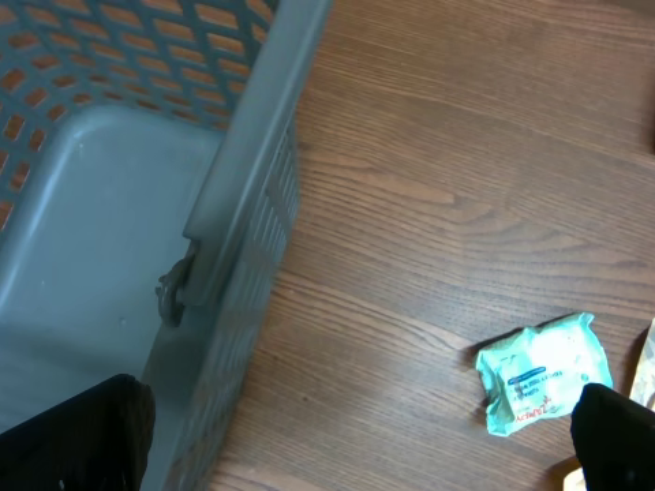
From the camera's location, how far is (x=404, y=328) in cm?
39.2

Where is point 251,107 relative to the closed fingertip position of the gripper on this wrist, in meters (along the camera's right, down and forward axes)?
(-0.032, -0.083, 0.065)

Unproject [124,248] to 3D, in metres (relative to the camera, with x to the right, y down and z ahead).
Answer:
(-0.176, 0.003, 0.400)

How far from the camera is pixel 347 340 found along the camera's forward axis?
39.5 cm

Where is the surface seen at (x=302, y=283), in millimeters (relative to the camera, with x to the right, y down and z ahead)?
(-22, 34, 406)

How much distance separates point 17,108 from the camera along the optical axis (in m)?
0.368

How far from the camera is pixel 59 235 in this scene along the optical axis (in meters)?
0.404

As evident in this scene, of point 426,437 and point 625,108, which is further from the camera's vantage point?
point 625,108

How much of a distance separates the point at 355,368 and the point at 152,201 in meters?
0.234

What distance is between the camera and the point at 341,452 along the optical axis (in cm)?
37.9

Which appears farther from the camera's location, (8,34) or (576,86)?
(576,86)

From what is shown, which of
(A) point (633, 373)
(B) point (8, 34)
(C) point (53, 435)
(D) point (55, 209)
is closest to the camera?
(C) point (53, 435)

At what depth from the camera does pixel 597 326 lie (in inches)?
14.92

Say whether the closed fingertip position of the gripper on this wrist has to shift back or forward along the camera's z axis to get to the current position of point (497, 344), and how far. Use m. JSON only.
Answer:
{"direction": "forward", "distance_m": 0.265}

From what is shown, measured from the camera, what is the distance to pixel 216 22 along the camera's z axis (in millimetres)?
263

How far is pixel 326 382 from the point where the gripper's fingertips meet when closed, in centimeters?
30.7

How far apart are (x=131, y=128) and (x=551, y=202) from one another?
15.61 inches

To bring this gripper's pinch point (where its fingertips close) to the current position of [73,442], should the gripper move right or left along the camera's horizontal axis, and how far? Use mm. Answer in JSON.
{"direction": "left", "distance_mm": 48}

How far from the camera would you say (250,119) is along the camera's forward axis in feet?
0.519

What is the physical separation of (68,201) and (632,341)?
1.700 ft

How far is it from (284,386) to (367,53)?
33.0 cm

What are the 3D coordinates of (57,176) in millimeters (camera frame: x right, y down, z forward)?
(-240, -62, 412)

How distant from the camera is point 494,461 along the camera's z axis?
1.204ft

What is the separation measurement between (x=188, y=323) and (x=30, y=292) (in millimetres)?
320

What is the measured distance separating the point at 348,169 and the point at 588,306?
25.3 centimetres

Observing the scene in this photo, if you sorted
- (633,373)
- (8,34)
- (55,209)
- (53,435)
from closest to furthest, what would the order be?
(53,435)
(8,34)
(633,373)
(55,209)
